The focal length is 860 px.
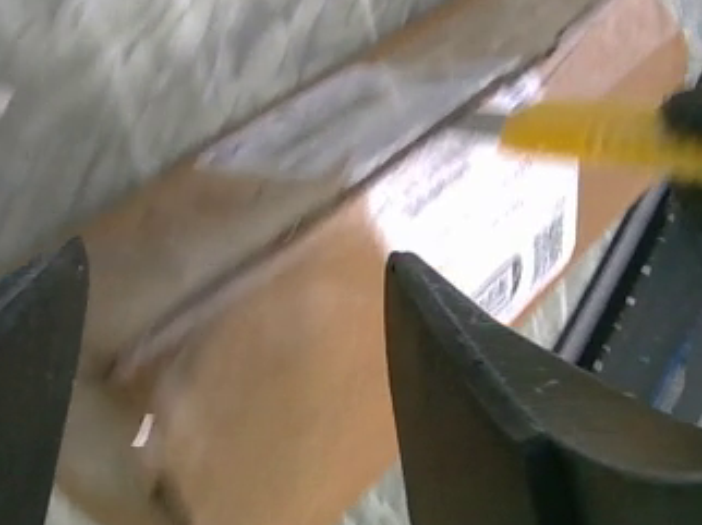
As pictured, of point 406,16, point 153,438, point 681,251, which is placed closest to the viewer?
point 153,438

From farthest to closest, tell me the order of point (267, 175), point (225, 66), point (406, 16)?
point (406, 16), point (225, 66), point (267, 175)

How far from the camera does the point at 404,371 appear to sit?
0.130m

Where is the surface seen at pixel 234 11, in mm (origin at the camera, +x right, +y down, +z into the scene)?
(-36, -78, 259)

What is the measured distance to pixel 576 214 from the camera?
0.261 metres

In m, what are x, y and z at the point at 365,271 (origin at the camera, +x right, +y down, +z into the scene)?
(0.003, 0.002, 0.200)

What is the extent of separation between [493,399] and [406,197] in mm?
125

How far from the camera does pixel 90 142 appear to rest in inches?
9.09

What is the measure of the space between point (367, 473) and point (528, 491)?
0.467ft

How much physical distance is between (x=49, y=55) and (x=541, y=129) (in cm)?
12.8

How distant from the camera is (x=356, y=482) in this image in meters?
0.207

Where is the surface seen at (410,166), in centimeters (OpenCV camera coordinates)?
(1.5, -2.4, 21.2)

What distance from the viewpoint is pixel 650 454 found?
70 mm

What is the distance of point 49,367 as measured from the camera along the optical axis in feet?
0.407

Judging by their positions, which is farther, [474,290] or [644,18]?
[644,18]

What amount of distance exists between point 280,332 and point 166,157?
0.295 feet

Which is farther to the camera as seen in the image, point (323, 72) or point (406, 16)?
point (406, 16)

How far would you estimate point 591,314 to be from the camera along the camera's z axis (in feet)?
1.438

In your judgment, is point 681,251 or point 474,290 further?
point 681,251

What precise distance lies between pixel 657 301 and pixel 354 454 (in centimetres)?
31.2

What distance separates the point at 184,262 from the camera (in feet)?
0.623

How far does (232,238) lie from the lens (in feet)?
0.635

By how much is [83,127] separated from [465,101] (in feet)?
0.342
